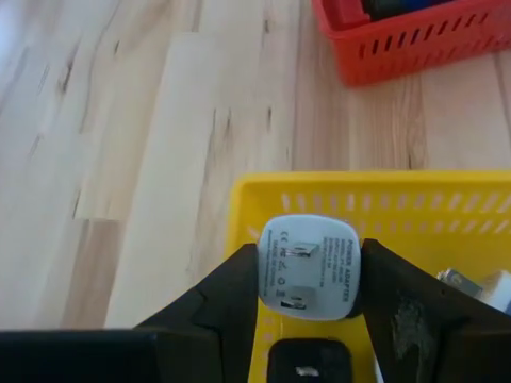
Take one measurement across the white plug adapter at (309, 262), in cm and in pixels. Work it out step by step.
Physical size ≈ 2.9 cm
Opposite edges: (309, 215), (309, 319)
Size in pixels = 319 - 215 = 104 px
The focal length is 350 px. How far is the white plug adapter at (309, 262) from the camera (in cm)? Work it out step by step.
Distance = focal length * physical size / size in pixels = 350 * 2.9 / 104 = 9.8 cm
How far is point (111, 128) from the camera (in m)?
0.236
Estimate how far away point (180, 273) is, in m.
0.191
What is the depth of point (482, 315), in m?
0.061
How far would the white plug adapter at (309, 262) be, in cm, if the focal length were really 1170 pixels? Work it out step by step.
Distance = focal length * physical size / size in pixels = 1170 * 2.9 / 104 = 32.6 cm
